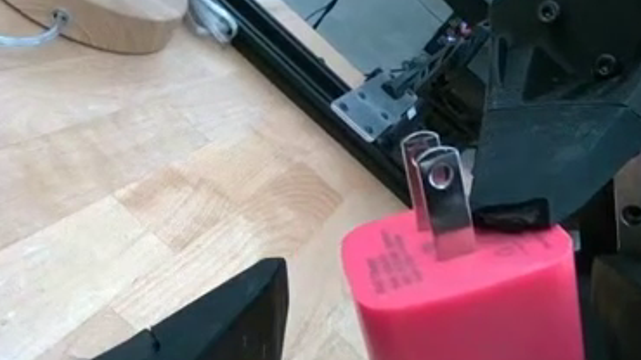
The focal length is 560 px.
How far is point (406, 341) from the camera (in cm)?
8.1
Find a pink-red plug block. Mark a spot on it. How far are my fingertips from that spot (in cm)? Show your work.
Where the fingertips would meet: pixel (437, 275), depth ≈ 11.0 cm
Pink-red plug block: pixel (472, 321), depth ≈ 8.1 cm
Forward = object depth − fingertip depth = 8.1 − 11.0 = -2.9 cm
Right of the fingertips ≈ 0.2 cm
Down from the fingertips ≈ 0.2 cm
Distance = √(forward² + right² + down²) = √((-2.9)² + 0.2² + 0.2²) = 2.9 cm
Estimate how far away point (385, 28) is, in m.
3.445
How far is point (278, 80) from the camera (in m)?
0.503
